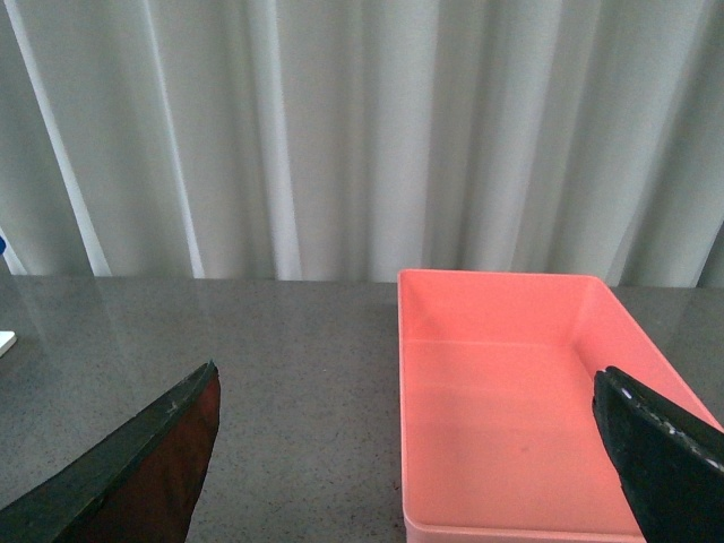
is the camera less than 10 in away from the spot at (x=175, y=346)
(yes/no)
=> no
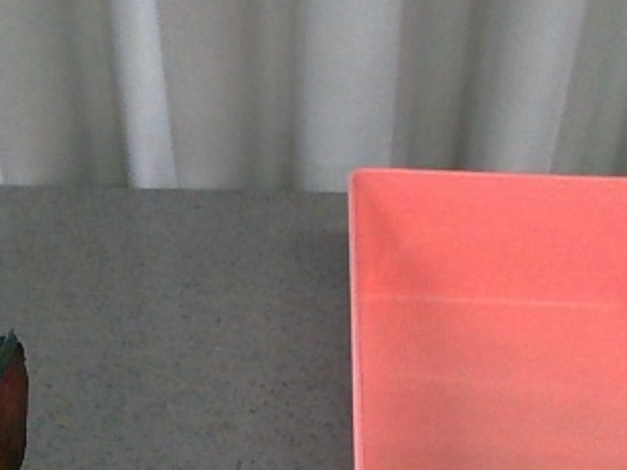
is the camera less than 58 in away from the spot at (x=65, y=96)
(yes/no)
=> yes
